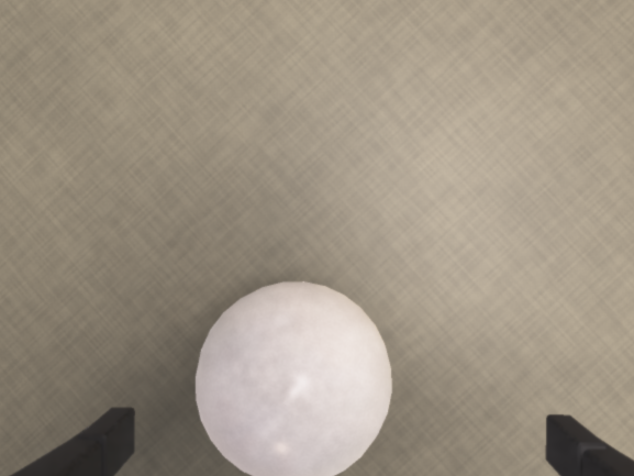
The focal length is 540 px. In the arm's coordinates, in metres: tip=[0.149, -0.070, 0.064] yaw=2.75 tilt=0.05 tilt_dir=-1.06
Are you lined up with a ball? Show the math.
Ball: pixel (293, 383)
Where the gripper would land: (341, 402)
Error right in the picture: about -0.014 m
Error up in the picture: about 0.005 m
Picture right, in the arm's axes = (cos(yaw), sin(yaw)) = (cos(2.75), sin(2.75)) = (-0.924, 0.382)
Picture up, in the arm's axes = (-sin(yaw), cos(yaw)) = (-0.382, -0.924)
Move = error right * picture right + error up * picture up = -0.014 * (-0.924, 0.382) + 0.005 * (-0.382, -0.924) = (0.011, -0.010) m
New position = tip + move = (0.149, -0.070) + (0.011, -0.010) = (0.160, -0.080) m
Distance to move = sqrt(0.011^2 + (-0.010)^2) = 0.015 m
Lined up (within 0.02 m)? 0.015 < 0.02, so yes
